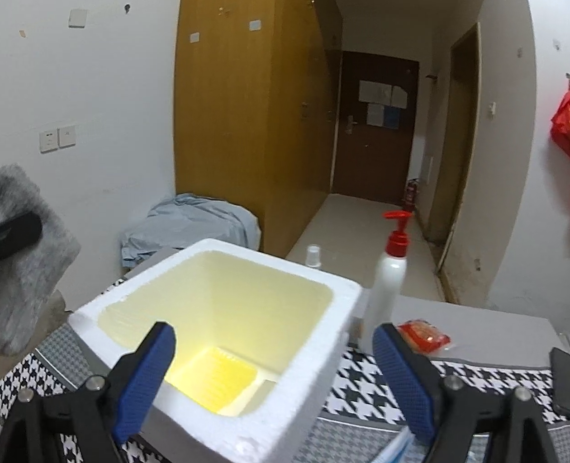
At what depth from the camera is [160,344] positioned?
0.091 meters

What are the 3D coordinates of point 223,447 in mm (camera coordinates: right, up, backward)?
(-27, -96, -94)

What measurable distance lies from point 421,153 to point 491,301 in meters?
2.701

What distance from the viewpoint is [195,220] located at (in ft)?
4.384

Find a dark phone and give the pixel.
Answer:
(564, 383)

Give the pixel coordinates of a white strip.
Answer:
(261, 387)

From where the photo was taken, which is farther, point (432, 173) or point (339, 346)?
point (432, 173)

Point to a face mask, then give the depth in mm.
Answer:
(385, 453), 191 mm

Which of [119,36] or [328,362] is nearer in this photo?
[328,362]

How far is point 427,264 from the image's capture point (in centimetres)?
219.6

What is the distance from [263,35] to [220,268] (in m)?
1.308

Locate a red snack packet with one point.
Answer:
(424, 335)

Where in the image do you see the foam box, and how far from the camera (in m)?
[286,435], 0.109 m

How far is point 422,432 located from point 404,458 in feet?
0.806

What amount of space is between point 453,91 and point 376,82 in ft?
4.474

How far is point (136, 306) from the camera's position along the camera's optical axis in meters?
0.202

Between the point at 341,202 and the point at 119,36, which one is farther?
the point at 341,202

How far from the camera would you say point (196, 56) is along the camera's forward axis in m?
1.240

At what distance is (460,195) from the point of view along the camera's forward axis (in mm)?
1865

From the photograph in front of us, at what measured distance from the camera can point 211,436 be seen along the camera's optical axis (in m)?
0.098

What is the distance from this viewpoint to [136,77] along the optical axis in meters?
1.064

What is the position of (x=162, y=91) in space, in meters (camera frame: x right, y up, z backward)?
(-0.655, 0.778, -1.265)

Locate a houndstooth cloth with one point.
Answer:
(367, 389)
